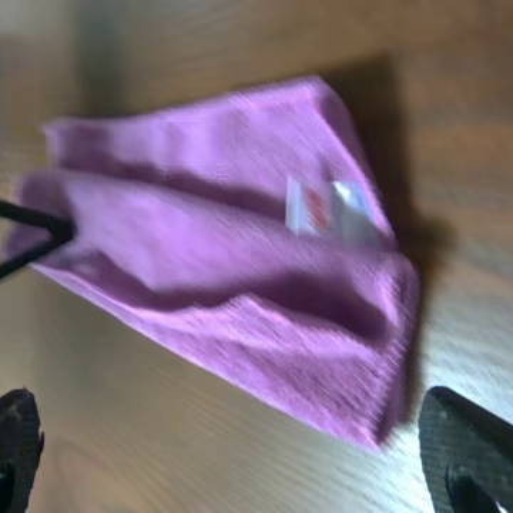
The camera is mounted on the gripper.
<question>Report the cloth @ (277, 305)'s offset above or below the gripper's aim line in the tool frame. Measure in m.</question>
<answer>0.025 down</answer>
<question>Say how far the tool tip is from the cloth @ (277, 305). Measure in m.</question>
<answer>0.096</answer>
